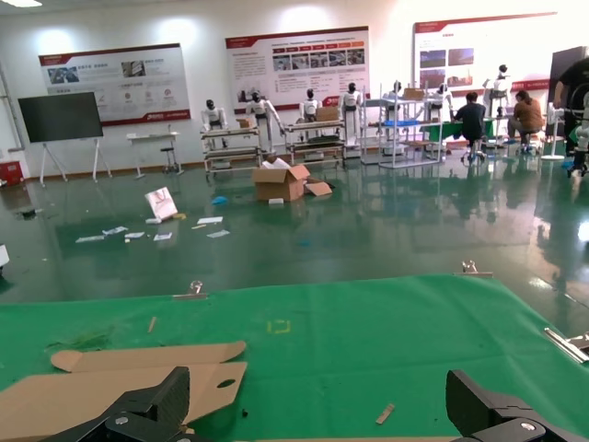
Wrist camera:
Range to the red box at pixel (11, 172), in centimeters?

approx. 632.7cm

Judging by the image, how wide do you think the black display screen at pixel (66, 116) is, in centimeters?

approx. 75.1cm

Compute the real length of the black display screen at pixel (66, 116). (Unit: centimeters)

approx. 127.8cm

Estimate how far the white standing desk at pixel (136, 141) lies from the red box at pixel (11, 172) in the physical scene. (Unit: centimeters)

approx. 224.1cm

